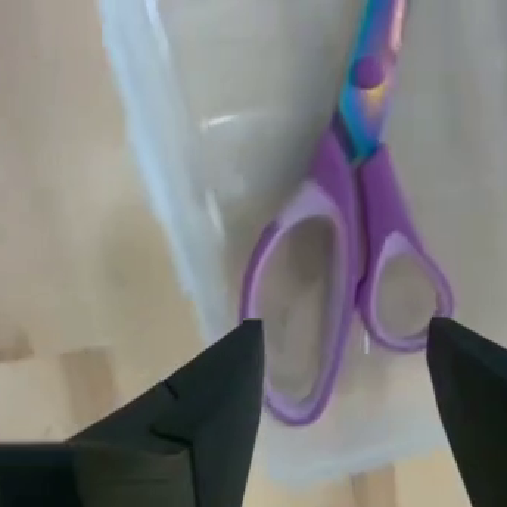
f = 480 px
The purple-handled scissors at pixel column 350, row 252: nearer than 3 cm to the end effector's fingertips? No.
